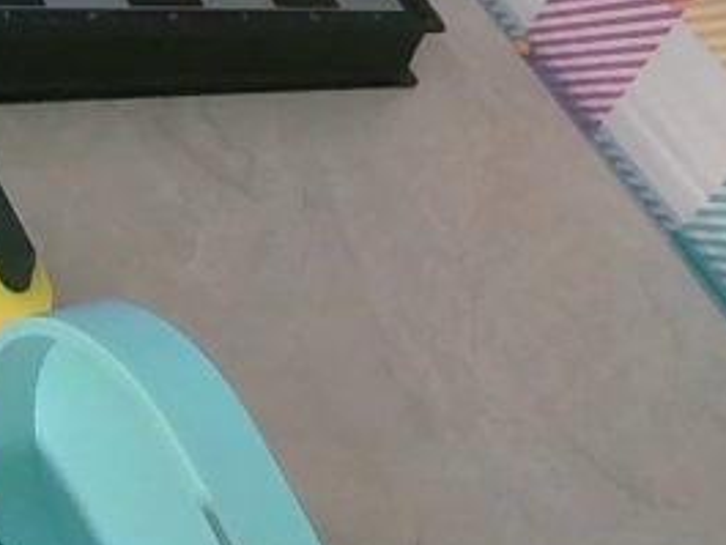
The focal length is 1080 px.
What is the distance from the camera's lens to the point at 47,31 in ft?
1.591

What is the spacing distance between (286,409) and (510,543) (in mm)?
109

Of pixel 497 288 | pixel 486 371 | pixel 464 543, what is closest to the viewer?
pixel 464 543

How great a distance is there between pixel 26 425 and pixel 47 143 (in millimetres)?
411

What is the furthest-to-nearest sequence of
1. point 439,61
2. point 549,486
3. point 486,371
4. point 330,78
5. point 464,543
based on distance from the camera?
point 439,61 → point 330,78 → point 486,371 → point 549,486 → point 464,543

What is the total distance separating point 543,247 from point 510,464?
5.79 inches

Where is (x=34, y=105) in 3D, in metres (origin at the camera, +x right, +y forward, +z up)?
(-0.154, 0.505, 0.078)

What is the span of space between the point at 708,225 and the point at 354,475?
30.9cm

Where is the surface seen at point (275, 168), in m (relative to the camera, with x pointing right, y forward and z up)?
(-0.044, 0.539, 0.051)

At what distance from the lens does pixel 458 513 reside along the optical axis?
0.443m

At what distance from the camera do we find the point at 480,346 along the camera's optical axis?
512mm

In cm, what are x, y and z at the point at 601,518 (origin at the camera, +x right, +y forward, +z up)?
(10.5, 47.0, -10.9)

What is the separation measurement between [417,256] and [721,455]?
6.99 inches

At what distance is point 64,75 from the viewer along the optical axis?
503mm

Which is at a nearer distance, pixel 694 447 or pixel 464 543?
pixel 464 543

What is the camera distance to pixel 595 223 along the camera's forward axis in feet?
1.998

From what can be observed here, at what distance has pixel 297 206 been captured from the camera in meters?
0.527

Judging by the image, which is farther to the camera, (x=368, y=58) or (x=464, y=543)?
(x=368, y=58)

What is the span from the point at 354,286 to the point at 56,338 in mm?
419

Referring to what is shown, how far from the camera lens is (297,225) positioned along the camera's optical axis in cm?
51.8

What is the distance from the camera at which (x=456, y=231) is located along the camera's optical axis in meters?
0.560

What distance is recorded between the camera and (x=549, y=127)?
2.150ft

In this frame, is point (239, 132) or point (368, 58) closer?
point (239, 132)
